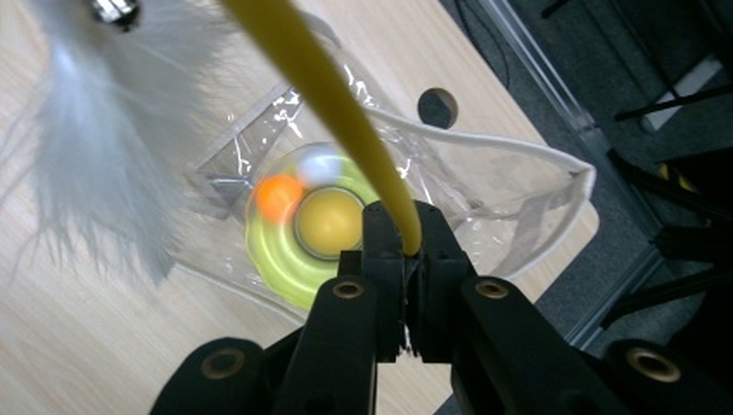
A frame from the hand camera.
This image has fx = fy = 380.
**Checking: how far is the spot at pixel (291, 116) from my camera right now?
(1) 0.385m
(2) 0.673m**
(1)

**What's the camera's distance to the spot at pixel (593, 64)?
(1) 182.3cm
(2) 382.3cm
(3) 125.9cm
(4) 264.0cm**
(3)

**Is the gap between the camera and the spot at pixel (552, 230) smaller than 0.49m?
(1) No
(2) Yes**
(2)

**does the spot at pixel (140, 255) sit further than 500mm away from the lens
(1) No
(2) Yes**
(1)

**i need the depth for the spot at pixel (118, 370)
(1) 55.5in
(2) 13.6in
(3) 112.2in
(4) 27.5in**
(2)

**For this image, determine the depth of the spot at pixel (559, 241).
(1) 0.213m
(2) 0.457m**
(1)

